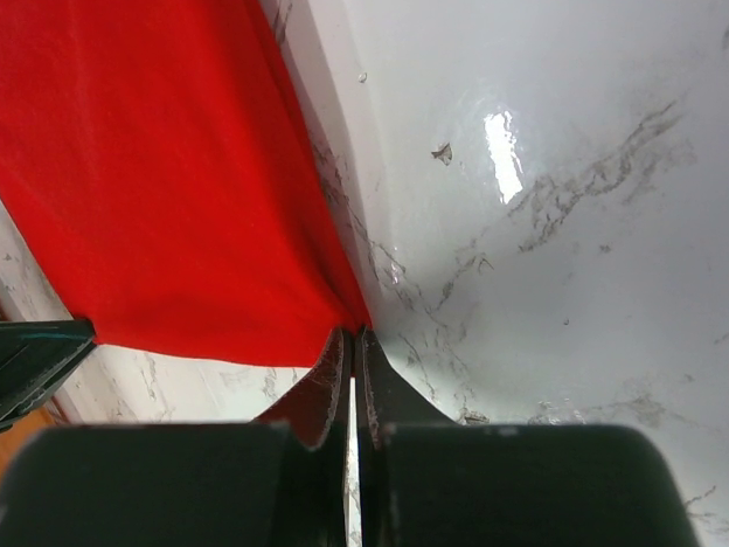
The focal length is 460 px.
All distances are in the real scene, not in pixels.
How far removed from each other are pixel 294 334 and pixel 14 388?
21.7 centimetres

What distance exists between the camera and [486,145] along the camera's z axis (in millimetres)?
103

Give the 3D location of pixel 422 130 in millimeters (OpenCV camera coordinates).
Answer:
(14, -34, 110)

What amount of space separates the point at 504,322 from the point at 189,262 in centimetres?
12.6

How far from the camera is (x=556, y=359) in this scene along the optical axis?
115 mm

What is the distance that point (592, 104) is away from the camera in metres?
0.087

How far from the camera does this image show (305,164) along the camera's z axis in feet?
0.429

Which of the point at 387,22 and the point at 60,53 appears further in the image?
the point at 60,53

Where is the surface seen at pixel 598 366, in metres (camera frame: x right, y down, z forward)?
(0.056, 0.022, 0.109)

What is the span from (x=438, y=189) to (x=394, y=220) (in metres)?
0.017

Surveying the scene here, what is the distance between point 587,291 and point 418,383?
0.064 metres

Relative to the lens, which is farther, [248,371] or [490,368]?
[248,371]

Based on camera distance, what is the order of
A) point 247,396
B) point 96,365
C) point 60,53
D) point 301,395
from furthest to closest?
point 96,365 → point 247,396 → point 60,53 → point 301,395

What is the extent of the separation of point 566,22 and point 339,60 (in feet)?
0.178

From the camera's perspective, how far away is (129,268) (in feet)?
0.722

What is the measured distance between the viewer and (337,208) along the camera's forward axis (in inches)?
5.40

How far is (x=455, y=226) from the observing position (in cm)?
11.6

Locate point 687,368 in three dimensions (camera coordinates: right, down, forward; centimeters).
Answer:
(6.9, 2.0, 9.8)

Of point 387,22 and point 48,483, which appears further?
point 387,22

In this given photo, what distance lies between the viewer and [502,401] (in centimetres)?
13.1

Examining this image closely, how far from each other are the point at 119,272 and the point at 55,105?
8.0 centimetres

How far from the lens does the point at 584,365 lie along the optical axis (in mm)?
111

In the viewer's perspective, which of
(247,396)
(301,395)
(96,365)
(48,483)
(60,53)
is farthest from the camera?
(96,365)
